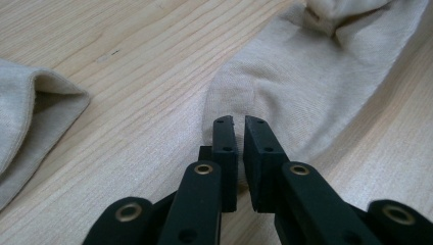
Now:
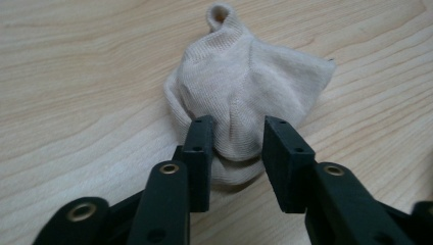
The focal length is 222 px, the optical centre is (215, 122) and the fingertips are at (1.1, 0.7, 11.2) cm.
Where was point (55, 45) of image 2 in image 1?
out of view
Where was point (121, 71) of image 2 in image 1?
out of view
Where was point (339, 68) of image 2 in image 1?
[125, 59]
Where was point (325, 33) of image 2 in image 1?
[117, 22]
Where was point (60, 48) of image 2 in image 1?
out of view
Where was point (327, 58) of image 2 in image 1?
[113, 51]
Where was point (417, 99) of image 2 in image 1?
[204, 67]
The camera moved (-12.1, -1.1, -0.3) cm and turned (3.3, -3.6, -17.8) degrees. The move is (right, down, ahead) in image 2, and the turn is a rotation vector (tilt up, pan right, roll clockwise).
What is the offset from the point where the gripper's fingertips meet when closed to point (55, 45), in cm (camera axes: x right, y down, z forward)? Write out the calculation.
In image 1: out of view, so can't triangulate
Estimated depth ≈ 14.0 cm
Right of the camera = (x - centre x) · depth / focal length = (55 - 215) · 14.0 / 222 = -10.1 cm
Down from the camera = (y - centre y) · depth / focal length = (45 - 122) · 14.0 / 222 = -4.9 cm
From the fingertips = (right, down, depth) - fingertips = (-10.1, -4.9, 14.0) - (1.1, 0.7, 11.2) = (-11.2, -5.6, 2.8) cm
Between the fingers? no
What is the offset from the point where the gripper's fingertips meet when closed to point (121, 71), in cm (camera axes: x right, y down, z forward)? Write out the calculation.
In image 1: out of view, so can't triangulate
Estimated depth ≈ 13.4 cm
Right of the camera = (x - centre x) · depth / focal length = (121 - 215) · 13.4 / 222 = -5.7 cm
Down from the camera = (y - centre y) · depth / focal length = (71 - 122) · 13.4 / 222 = -3.1 cm
From the fingertips = (right, down, depth) - fingertips = (-5.7, -3.1, 13.4) - (1.1, 0.7, 11.2) = (-6.8, -3.8, 2.2) cm
Between the fingers? no
